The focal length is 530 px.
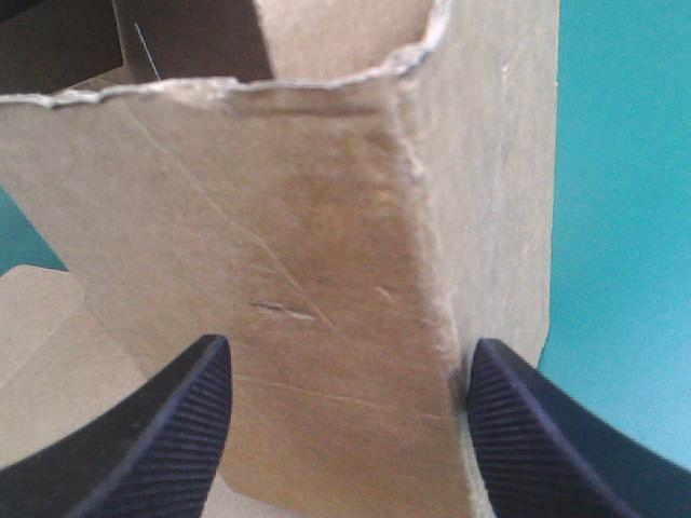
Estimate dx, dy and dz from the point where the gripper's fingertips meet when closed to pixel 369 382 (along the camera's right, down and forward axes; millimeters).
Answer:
(5, 4, 6)

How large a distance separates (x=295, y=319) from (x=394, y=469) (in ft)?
0.204

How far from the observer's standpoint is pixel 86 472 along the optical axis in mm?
68

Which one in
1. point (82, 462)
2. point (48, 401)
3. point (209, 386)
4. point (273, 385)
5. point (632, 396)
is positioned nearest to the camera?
point (82, 462)

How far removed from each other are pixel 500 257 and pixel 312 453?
89mm

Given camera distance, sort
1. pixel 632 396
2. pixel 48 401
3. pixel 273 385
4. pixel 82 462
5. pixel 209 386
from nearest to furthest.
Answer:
1. pixel 82 462
2. pixel 209 386
3. pixel 273 385
4. pixel 632 396
5. pixel 48 401

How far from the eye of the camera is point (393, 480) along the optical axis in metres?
0.160

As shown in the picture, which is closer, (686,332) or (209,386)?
(209,386)

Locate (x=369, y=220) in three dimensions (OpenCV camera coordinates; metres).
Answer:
(0.004, -0.002, 0.093)

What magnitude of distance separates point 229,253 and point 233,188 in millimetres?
20

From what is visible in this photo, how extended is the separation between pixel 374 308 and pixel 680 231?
0.651 feet

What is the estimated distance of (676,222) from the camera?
0.806 ft

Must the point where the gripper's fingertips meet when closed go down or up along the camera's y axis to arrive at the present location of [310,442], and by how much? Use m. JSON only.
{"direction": "down", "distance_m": 0.033}

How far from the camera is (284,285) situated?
11.7cm

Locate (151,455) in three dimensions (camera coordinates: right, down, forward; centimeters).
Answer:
(-2.8, 3.2, 7.7)

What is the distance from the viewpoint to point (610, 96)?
0.983 ft

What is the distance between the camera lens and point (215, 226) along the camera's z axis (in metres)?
0.113

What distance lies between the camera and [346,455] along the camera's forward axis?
0.533 feet

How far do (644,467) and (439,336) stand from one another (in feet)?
0.138

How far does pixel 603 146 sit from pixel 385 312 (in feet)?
0.739

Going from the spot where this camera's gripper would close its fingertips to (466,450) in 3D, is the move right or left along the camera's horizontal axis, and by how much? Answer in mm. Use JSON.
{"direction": "right", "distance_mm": 29}

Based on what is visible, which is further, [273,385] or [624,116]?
[624,116]

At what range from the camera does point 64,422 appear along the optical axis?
0.994 feet

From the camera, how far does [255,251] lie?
0.371 feet

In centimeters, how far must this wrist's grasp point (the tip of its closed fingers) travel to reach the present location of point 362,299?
2.4

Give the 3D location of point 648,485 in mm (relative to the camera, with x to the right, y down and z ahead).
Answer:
(38, 32, 67)

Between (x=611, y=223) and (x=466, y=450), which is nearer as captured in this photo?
(x=466, y=450)
